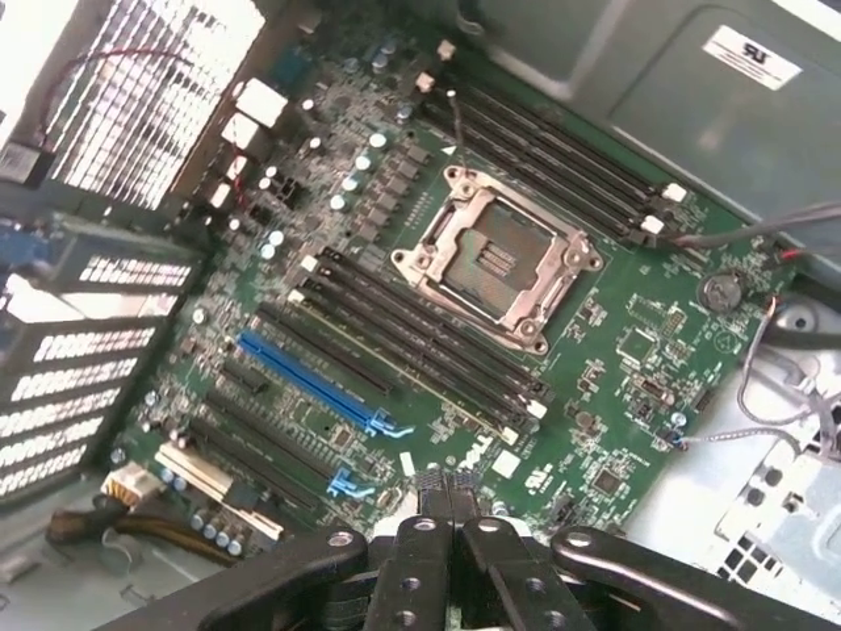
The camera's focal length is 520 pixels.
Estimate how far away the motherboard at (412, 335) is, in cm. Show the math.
Real span ≈ 28.2 cm
Edge pixels: (227, 218), (650, 486)
Span in the image = √((650 − 227)² + (486 − 218)²) = 501 px
Distance from the camera = focal length × real span ÷ span in the image = 520 × 28.2 ÷ 501 = 29.3 cm
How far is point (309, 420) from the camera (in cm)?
30.3
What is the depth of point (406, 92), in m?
0.289
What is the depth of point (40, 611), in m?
0.219
